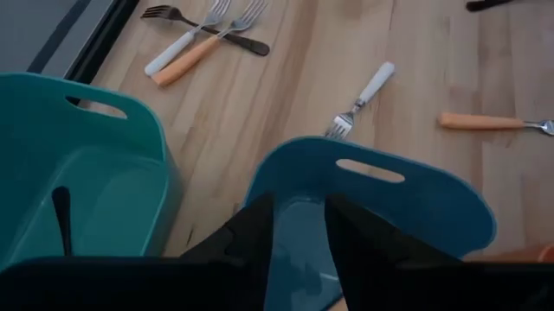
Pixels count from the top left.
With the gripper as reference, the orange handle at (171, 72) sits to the left.
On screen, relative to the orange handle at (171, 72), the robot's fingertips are lower.
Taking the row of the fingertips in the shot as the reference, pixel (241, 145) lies above it.
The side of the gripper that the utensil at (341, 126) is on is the right.
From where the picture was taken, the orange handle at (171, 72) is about 15 in away.
